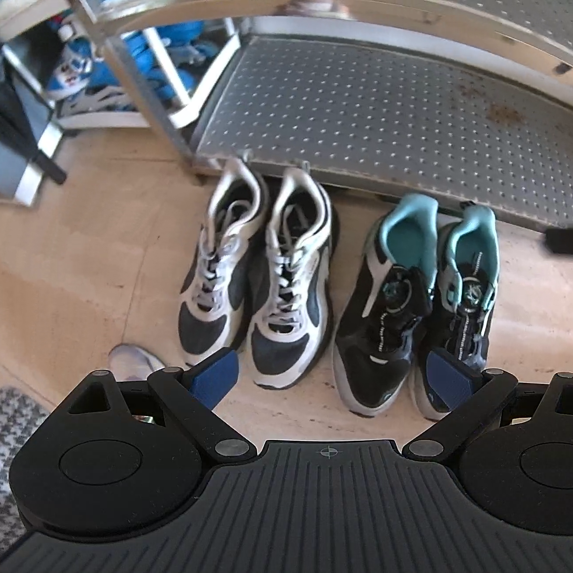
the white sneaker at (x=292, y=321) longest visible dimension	24.5 centimeters
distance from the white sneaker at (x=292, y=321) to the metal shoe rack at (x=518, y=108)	51.3 centimeters
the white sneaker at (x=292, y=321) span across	8.2 centimeters
